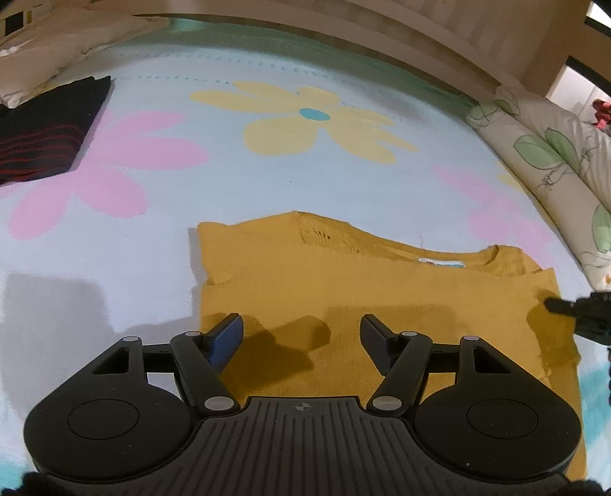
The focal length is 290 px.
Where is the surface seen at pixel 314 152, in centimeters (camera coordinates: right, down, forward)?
(1.0, -11.9, 31.5)

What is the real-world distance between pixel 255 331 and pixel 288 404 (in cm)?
10.5

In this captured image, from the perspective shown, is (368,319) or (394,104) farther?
(394,104)

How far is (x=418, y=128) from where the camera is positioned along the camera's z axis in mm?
484

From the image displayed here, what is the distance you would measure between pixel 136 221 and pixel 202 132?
0.471 feet

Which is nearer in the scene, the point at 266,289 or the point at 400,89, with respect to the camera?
the point at 266,289

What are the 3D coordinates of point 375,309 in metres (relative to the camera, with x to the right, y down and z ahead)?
(0.050, 0.039, 0.200)

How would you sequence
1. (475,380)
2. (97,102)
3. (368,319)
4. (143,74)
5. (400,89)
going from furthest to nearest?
(400,89)
(143,74)
(97,102)
(368,319)
(475,380)

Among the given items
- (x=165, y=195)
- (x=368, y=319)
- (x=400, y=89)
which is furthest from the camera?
(x=400, y=89)

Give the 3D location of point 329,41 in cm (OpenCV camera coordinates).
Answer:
(7.4, -67.9, 72.2)

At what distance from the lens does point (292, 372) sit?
15.4 centimetres

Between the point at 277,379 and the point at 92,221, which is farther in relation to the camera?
the point at 92,221

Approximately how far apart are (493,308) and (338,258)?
0.554ft

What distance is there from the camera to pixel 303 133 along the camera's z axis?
13.21 inches

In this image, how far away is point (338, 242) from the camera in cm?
23.4

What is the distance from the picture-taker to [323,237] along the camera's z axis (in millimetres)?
231

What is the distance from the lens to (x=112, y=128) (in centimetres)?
24.6

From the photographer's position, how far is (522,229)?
0.381 metres

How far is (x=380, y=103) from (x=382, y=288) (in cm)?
44.6

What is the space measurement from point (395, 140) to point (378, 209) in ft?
0.635

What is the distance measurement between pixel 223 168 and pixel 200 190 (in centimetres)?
3.9

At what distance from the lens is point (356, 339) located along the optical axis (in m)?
0.180

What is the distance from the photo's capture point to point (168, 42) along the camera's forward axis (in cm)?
46.7
